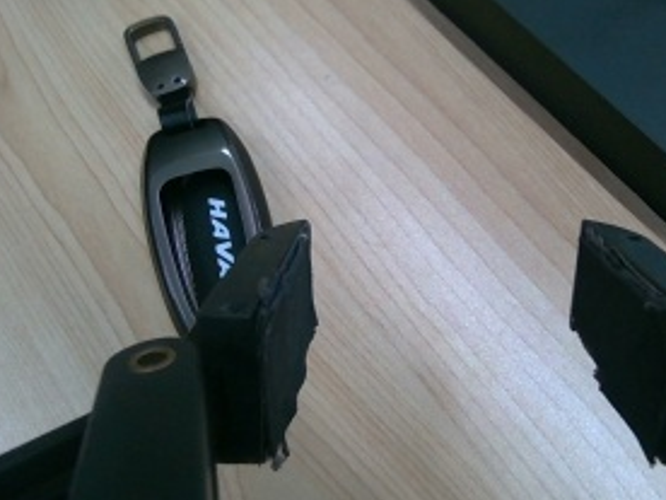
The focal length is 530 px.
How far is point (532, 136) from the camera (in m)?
0.214
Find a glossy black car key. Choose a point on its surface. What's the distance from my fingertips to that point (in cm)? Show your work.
Where the fingertips would meet: at (441, 259), depth ≈ 11.2 cm
Glossy black car key: at (206, 211), depth ≈ 18.2 cm
Forward = object depth − fingertip depth = 18.2 − 11.2 = 7.0 cm
Right of the fingertips ≈ -7.6 cm
Down from the fingertips ≈ -1.3 cm
Straight-line distance = √(forward² + right² + down²) = √(7.0² + (-7.6)² + (-1.3)²) = 10.4 cm
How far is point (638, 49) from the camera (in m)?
0.230
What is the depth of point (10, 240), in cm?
19.1
